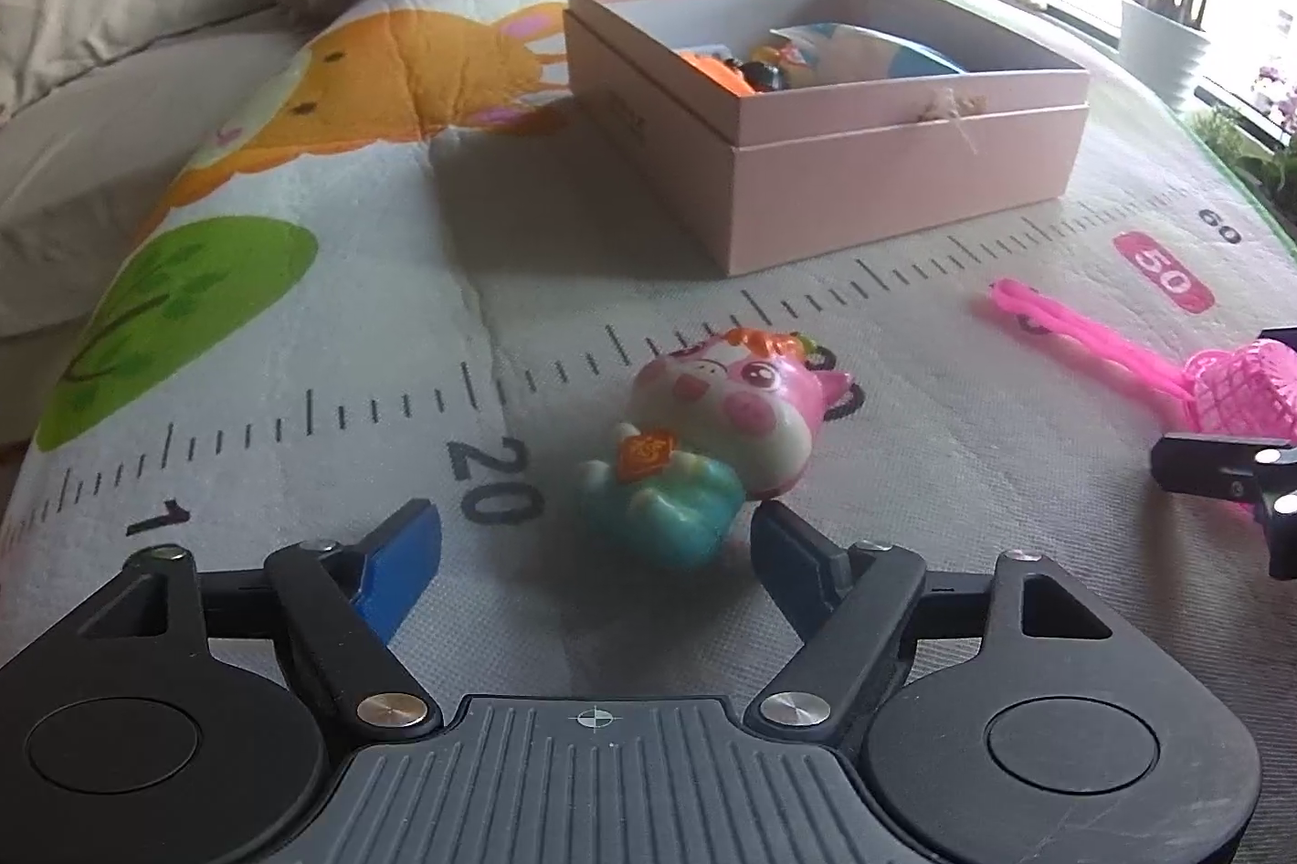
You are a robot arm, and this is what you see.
### narrower than 28 mm, the pig figurine?
[A] No
[B] Yes
[A]

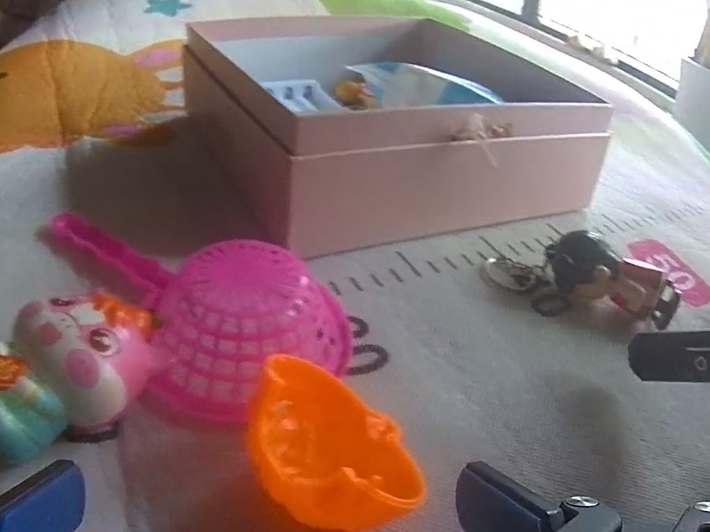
### narrower than 20 mm, the orange shell toy at <328, 458>?
[A] No
[B] Yes
[A]

